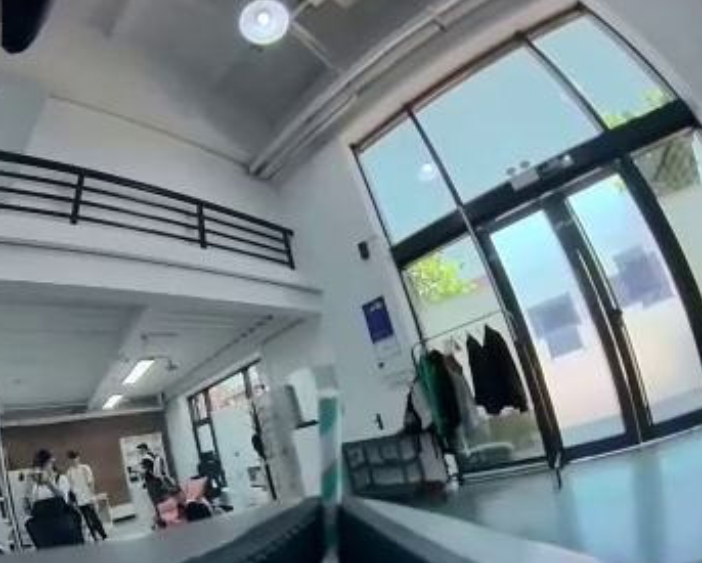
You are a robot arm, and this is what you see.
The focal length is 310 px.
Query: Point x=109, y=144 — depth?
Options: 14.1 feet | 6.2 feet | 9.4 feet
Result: 9.4 feet
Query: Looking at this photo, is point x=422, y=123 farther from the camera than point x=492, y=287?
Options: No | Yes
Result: Yes
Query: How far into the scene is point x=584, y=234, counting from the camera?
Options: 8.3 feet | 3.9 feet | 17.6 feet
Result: 8.3 feet
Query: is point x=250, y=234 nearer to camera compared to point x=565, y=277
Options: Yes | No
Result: No
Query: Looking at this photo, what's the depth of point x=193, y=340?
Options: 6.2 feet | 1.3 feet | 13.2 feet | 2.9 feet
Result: 13.2 feet
